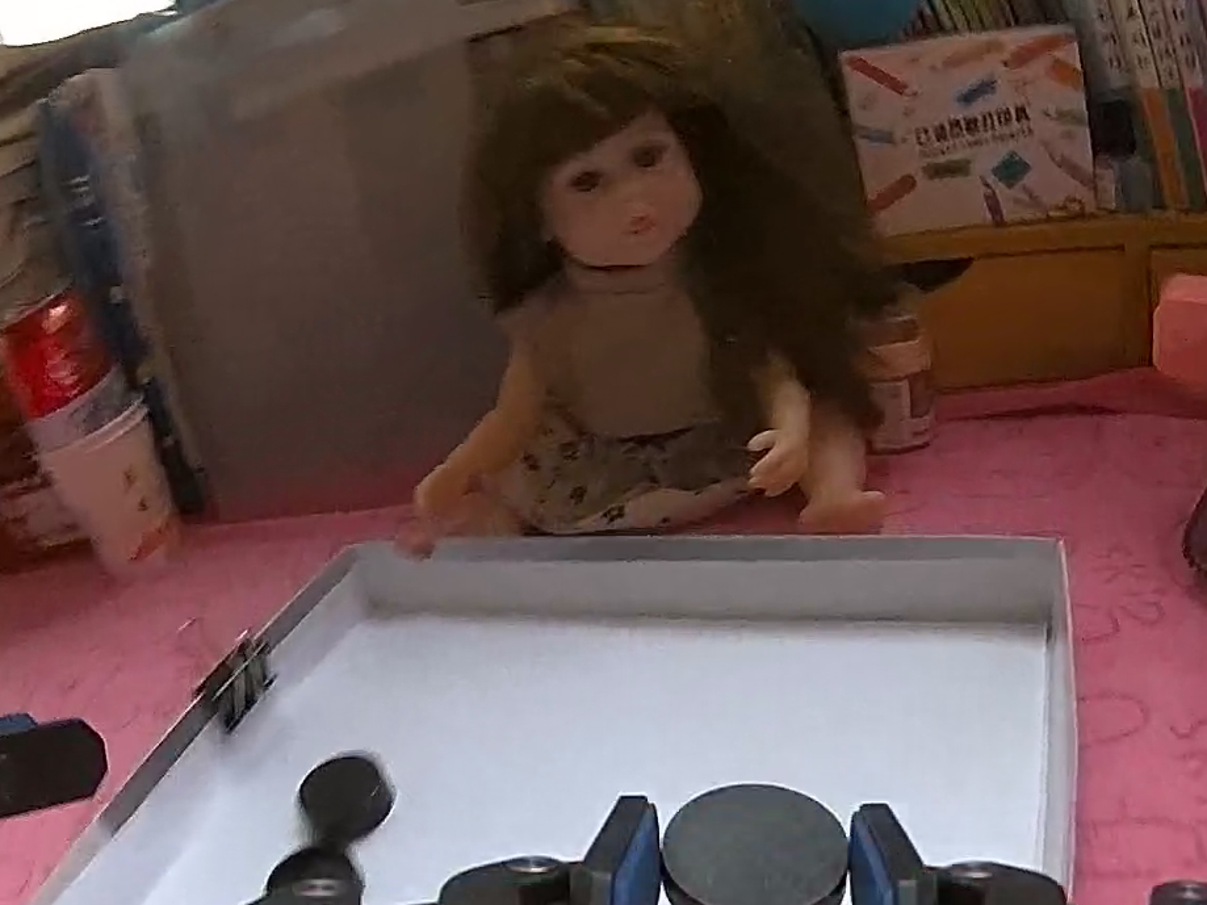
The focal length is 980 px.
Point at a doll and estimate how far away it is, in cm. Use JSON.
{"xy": [679, 298], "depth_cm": 40.9}
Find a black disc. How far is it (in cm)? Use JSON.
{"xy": [751, 862], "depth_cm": 14.7}
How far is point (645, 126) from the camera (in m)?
0.37
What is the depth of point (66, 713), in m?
0.40
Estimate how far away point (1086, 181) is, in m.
0.44
